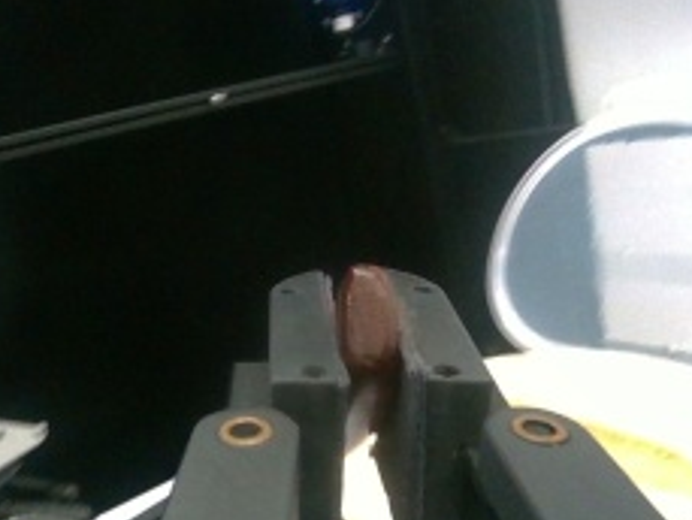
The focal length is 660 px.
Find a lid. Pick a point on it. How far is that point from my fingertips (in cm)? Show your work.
Where the fingertips would meet: at (343, 327), depth ≈ 11.2 cm
Lid: at (660, 252), depth ≈ 31.0 cm
Ahead = object depth - fingertip depth = 31.0 - 11.2 = 19.8 cm
Right of the fingertips ≈ 16.6 cm
Down from the fingertips ≈ -2.4 cm
Distance = √(ahead² + right² + down²) = √(19.8² + 16.6² + (-2.4)²) = 25.9 cm
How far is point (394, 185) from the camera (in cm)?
156.5
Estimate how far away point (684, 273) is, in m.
0.299
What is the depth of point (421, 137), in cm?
155.4
